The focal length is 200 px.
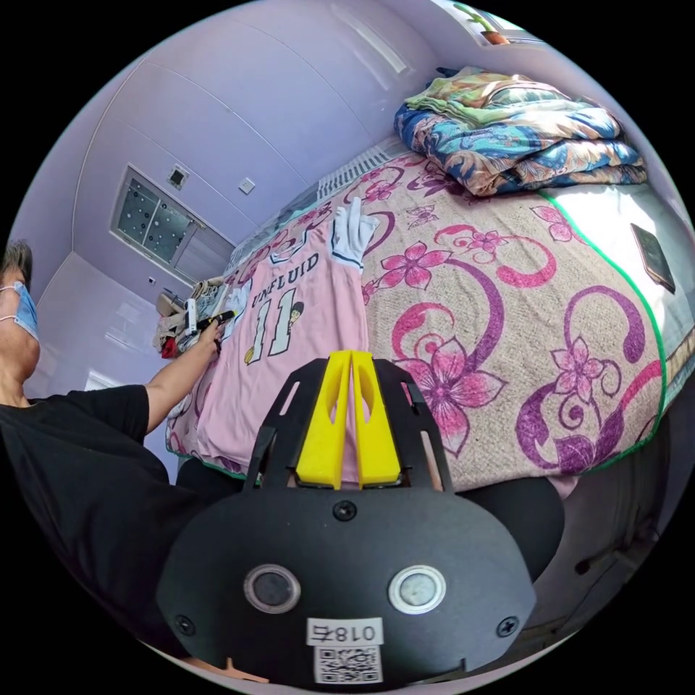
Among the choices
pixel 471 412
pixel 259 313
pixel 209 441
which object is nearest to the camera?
pixel 471 412

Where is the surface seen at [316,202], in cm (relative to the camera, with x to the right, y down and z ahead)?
(-16.9, -85.9, 95.8)

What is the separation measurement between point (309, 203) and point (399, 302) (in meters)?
1.092

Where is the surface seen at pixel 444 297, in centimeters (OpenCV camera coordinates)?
(15.7, -9.2, 30.0)

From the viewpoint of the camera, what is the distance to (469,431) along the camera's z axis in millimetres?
208

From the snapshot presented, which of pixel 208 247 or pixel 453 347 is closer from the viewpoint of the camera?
pixel 453 347

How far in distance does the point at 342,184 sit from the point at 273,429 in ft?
4.218

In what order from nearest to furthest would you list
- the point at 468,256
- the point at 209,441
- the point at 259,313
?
the point at 468,256
the point at 209,441
the point at 259,313

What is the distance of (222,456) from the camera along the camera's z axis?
1.568 ft

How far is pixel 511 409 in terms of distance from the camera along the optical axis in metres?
0.188

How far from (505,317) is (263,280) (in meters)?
0.808

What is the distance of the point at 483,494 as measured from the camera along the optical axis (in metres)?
0.176

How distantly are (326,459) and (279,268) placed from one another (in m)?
0.786

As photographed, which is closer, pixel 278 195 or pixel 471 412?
pixel 471 412

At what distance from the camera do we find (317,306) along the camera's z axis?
19.02 inches

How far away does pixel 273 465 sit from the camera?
0.061 metres

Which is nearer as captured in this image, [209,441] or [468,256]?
[468,256]

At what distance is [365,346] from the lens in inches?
13.27

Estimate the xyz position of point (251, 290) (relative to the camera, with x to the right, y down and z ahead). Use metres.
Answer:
(-0.406, -0.275, 0.793)

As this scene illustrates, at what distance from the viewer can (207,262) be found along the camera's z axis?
1839mm

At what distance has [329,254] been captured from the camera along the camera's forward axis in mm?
547

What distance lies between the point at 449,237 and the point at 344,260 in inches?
10.05

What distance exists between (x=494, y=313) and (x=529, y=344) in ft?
0.223
